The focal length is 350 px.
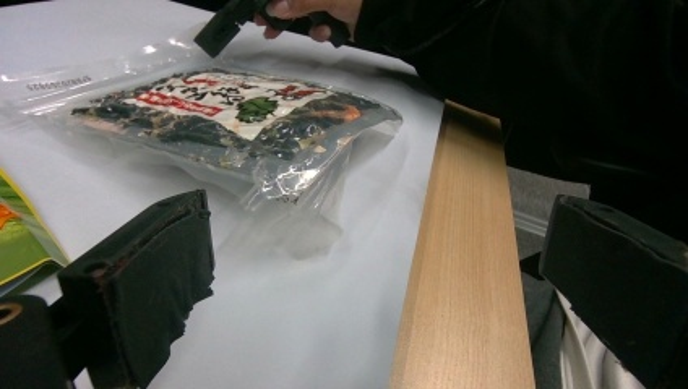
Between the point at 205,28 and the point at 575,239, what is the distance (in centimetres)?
35.0

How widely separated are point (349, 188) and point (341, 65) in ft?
0.806

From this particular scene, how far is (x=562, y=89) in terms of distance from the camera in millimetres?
289

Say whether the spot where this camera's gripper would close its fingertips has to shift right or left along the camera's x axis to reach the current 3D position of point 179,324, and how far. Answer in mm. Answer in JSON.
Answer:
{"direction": "left", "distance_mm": 45}

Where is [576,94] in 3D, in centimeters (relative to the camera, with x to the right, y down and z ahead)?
(19.0, -8.2, 28.5)

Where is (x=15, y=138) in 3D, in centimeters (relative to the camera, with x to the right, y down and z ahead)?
(-21.0, -3.6, 22.4)

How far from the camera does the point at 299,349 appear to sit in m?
0.150

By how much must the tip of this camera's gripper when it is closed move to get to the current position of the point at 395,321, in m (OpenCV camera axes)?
(0.015, 0.054, 0.055)

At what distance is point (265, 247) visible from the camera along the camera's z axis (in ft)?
0.624

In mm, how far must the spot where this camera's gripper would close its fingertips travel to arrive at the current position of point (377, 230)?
104

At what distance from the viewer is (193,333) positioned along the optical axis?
0.483 feet

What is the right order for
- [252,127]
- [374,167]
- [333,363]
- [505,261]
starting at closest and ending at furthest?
[333,363] → [252,127] → [505,261] → [374,167]

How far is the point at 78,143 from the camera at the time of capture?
0.756ft

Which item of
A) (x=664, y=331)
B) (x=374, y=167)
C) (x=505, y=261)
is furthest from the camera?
(x=374, y=167)

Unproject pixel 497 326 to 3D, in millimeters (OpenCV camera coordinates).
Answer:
(86, 74, 197)

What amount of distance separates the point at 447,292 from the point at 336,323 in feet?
0.262

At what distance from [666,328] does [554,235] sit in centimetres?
2.8

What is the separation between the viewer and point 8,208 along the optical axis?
0.162 meters

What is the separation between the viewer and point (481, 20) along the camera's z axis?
30.4 cm

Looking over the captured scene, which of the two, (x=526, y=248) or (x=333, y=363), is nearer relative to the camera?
(x=333, y=363)

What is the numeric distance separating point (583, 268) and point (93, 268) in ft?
0.315

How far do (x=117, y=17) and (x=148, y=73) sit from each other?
179 millimetres

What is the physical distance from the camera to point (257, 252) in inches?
7.34

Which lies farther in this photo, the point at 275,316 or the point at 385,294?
the point at 385,294

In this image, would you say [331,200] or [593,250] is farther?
[331,200]

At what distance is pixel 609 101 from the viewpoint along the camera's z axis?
277mm

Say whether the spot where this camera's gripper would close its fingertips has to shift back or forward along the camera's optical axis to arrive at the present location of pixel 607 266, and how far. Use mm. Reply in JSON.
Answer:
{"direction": "back", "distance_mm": 42}
